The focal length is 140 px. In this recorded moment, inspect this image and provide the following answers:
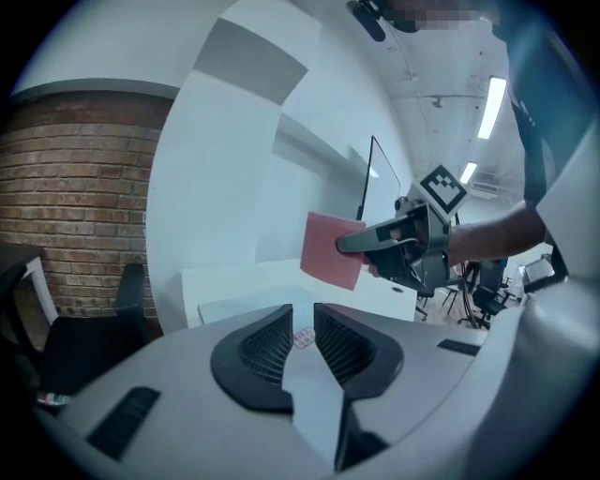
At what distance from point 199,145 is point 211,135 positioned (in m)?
0.06

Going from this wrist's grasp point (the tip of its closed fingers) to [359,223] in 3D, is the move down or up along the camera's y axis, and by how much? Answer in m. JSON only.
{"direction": "up", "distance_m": 0.075}

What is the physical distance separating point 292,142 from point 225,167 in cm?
53.3

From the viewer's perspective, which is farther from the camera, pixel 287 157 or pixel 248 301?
pixel 287 157

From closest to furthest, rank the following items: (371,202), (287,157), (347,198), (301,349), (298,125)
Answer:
(301,349) < (298,125) < (287,157) < (371,202) < (347,198)

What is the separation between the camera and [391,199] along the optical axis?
147.7 centimetres

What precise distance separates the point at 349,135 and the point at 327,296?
44.74 inches

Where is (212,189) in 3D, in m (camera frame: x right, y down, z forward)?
(-0.312, -0.170, 0.429)

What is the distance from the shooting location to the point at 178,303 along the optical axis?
40.6 centimetres

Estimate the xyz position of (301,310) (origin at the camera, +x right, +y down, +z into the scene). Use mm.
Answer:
(-1, 153, 278)

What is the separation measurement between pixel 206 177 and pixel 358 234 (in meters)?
0.50

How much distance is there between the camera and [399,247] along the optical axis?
6.50 inches

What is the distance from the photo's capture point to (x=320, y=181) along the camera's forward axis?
1022 mm

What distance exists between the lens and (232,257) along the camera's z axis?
1.748 feet

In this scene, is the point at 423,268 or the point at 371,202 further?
the point at 371,202

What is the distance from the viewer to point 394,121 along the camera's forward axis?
5.264ft

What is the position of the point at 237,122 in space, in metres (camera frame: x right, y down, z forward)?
(-0.240, -0.434, 0.412)

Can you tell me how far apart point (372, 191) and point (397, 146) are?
166.1 centimetres

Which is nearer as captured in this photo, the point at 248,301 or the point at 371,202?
the point at 248,301

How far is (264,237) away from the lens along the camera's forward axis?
32.64 inches

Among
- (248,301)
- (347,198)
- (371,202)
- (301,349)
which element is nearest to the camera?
(301,349)

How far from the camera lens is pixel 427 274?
0.14m

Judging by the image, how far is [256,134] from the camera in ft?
1.55

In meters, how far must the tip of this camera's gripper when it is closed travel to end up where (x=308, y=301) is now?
0.23

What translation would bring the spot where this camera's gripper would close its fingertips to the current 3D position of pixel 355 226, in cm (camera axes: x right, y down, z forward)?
(7.0, -7.1, 8.6)

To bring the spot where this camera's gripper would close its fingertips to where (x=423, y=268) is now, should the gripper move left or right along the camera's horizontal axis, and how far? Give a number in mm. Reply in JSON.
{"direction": "right", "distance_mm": 140}

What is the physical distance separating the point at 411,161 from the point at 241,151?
3.99 m
